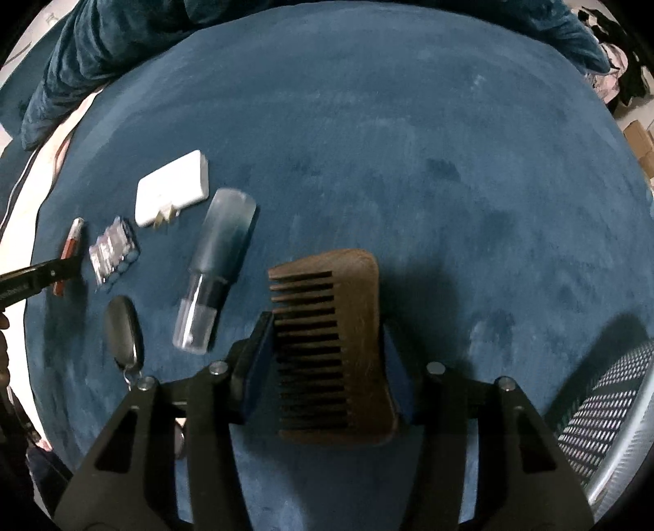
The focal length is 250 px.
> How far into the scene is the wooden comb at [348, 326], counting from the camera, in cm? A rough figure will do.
11 centimetres
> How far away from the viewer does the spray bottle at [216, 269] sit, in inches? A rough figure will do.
5 inches
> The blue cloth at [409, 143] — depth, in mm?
147 millimetres
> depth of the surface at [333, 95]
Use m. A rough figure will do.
0.17 metres
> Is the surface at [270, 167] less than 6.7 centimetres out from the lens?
no
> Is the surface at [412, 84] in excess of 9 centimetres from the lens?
yes
